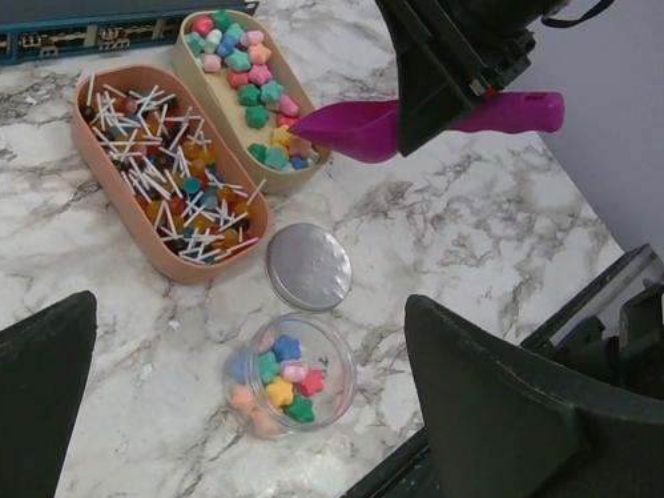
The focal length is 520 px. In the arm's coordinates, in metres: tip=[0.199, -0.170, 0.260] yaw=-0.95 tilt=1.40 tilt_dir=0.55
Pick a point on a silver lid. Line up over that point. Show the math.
Silver lid: at (309, 266)
Going straight down, the gripper lands at: (112, 437)
Offset right in the picture ≈ 0.150 m
Offset up in the picture ≈ 0.152 m
Picture right, in the arm's axes = (cos(yaw), sin(yaw)) = (cos(-0.95), sin(-0.95)) = (0.582, -0.813)
Picture up, in the arm's axes = (-sin(yaw), cos(yaw)) = (0.813, 0.582)
Move = offset right × picture right + offset up × picture up = 0.150 × (0.582, -0.813) + 0.152 × (0.813, 0.582) = (0.211, -0.033) m
Target = tip + move = (0.199, -0.170) + (0.211, -0.033) = (0.410, -0.203) m
Length of the move = √(0.211² + (-0.033)²) = 0.214 m
Lined up to begin with (within 0.02 m)? 0.214 ≥ 0.02, so no
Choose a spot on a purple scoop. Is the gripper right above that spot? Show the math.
Purple scoop: at (358, 128)
Going straight down, the gripper lands at: (112, 437)
Offset right in the picture ≈ 0.138 m
Offset up in the picture ≈ 0.221 m
Picture right, in the arm's axes = (cos(yaw), sin(yaw)) = (cos(-0.95), sin(-0.95)) = (0.582, -0.813)
Picture up, in the arm's axes = (-sin(yaw), cos(yaw)) = (0.813, 0.582)
Move = offset right × picture right + offset up × picture up = 0.138 × (0.582, -0.813) + 0.221 × (0.813, 0.582) = (0.260, 0.016) m
Target = tip + move = (0.199, -0.170) + (0.260, 0.016) = (0.459, -0.154) m
Length of the move = √(0.260² + 0.016²) = 0.260 m
Lined up (within 0.02 m)? 0.260 ≥ 0.02, so no
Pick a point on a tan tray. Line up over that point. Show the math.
Tan tray: at (133, 77)
Going straight down, the gripper lands at: (112, 437)
Offset right in the picture ≈ -0.029 m (measured parallel to the ground, though from here the point appears right of the landing spot)
Offset up in the picture ≈ 0.284 m
Picture right, in the arm's axes = (cos(yaw), sin(yaw)) = (cos(-0.95), sin(-0.95)) = (0.582, -0.813)
Picture up, in the arm's axes = (-sin(yaw), cos(yaw)) = (0.813, 0.582)
Move = offset right × picture right + offset up × picture up = -0.029 × (0.582, -0.813) + 0.284 × (0.813, 0.582) = (0.214, 0.189) m
Target = tip + move = (0.199, -0.170) + (0.214, 0.189) = (0.413, 0.019) m
Length of the move = √(0.214² + 0.189²) = 0.286 m
Lined up to begin with (within 0.02 m)? 0.286 ≥ 0.02, so no
